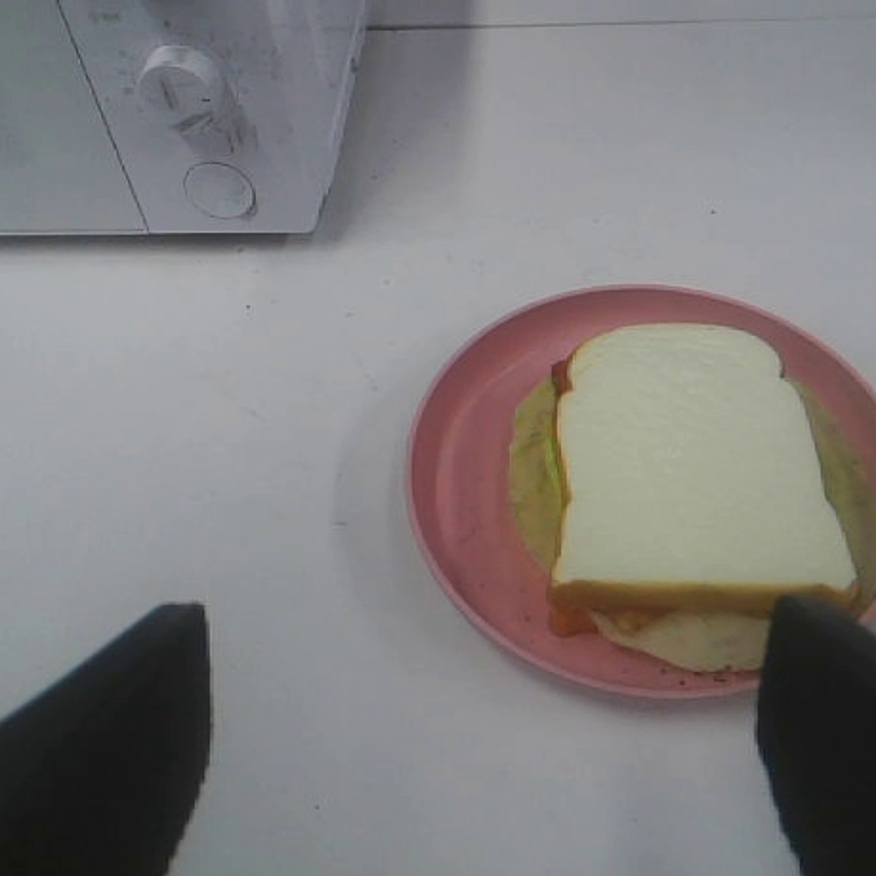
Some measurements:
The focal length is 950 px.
(1) Left or right: where is the sandwich at x=701, y=466 relative to the jaws? Reply in plain English.
Solution: Easy: right.
(2) How far must the end effector move forward until its tips are level with the round pink plate at x=457, y=478? No need to be exact. Reply in plain English.
Solution: 11 inches forward.
(3) Is the sandwich at x=701, y=466 beyond where the jaws end up after a 17 inches advance along their pointing direction?
Solution: Nope.
